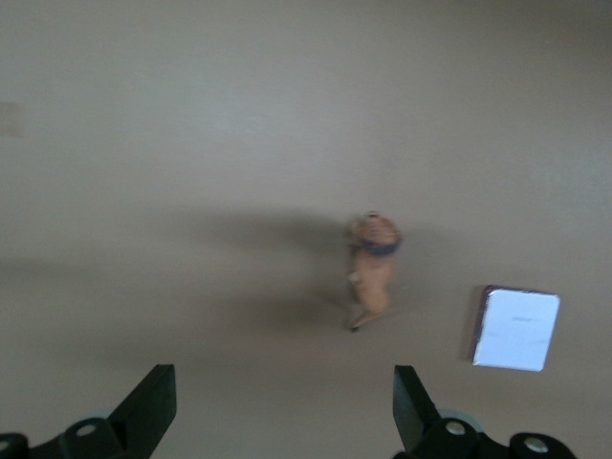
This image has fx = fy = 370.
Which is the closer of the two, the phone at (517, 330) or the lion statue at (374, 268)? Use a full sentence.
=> Looking at the phone at (517, 330) and the lion statue at (374, 268), the camera sits closer to the lion statue.
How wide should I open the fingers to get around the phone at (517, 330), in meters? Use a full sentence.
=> The phone at (517, 330) measures 0.085 m across.
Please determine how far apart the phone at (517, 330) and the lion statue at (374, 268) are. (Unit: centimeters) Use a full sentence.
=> The estimated distance from the lion statue at (374, 268) to the phone at (517, 330) is 19.2 cm.
